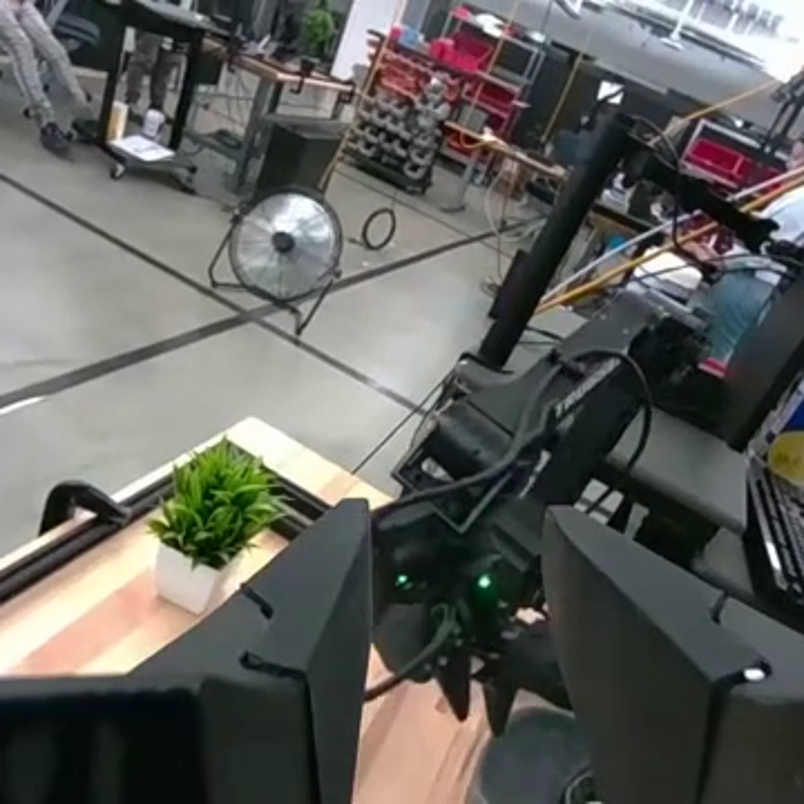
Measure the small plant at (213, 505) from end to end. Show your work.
Real size: about 10.8 cm
Edges: (171, 548), (258, 461)
Size in the image = sqrt((258 - 171)^2 + (548 - 461)^2) = 123 px
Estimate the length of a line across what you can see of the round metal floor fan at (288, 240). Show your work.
Real size: about 53.7 cm
Edges: (257, 295), (316, 194)
Size in the image = sqrt((316 - 257)^2 + (295 - 194)^2) = 117 px
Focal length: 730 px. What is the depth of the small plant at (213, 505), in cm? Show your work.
Depth = focal length * real size / size in the image = 730 * 10.8 / 123 = 64.1 cm
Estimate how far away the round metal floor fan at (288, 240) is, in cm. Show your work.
Depth = focal length * real size / size in the image = 730 * 53.7 / 117 = 335.1 cm
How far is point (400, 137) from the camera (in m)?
5.237
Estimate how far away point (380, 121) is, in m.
5.194
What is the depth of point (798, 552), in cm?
105.0
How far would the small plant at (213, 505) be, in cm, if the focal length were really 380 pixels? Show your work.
Depth = focal length * real size / size in the image = 380 * 10.8 / 123 = 33.4 cm
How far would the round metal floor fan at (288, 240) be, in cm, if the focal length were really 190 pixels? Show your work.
Depth = focal length * real size / size in the image = 190 * 53.7 / 117 = 87.2 cm
